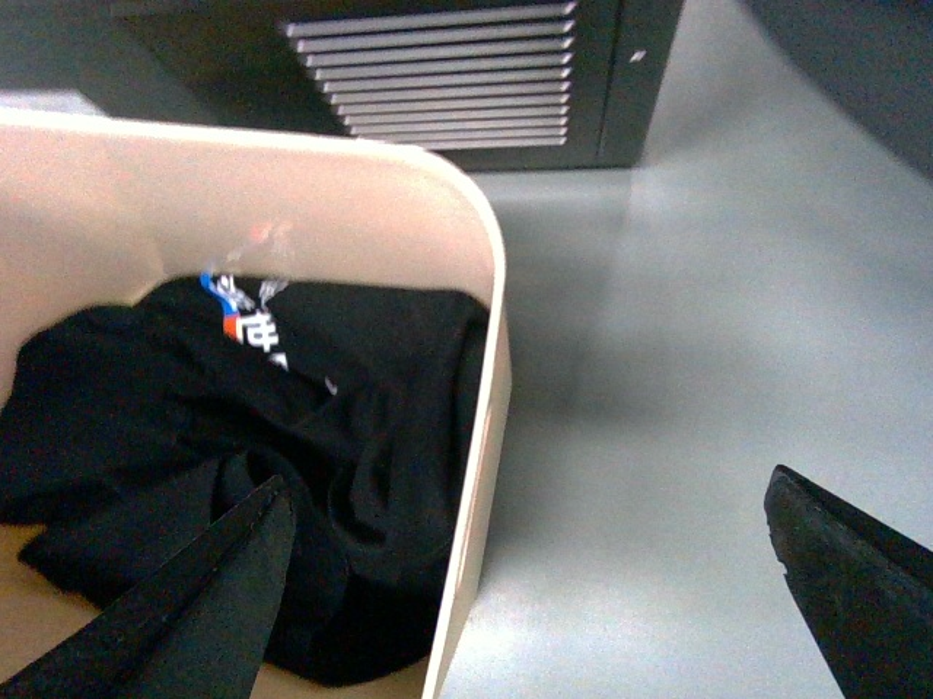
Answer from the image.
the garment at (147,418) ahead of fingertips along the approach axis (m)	0.234
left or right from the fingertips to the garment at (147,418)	left
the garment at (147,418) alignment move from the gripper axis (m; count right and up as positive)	(-0.221, -0.158)
